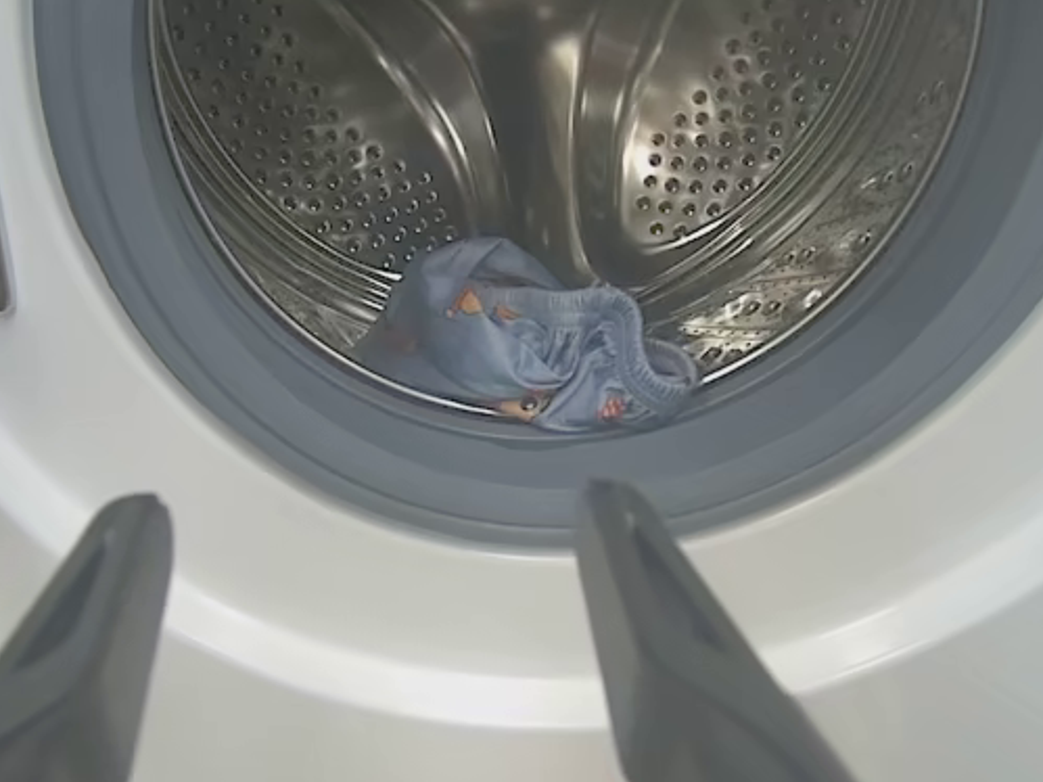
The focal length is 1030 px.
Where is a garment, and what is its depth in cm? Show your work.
Pixel: (490, 337)
Edges: (398, 288), (679, 409)
Span in the image = √((679 − 398)² + (409 − 288)²) = 306 px
Actual span ≈ 13.4 cm
Distance from the camera = focal length × actual span ÷ span in the image = 1030 × 13.4 ÷ 306 = 45.1 cm
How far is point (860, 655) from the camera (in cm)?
40.1
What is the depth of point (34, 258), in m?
0.35
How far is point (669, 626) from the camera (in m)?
0.08
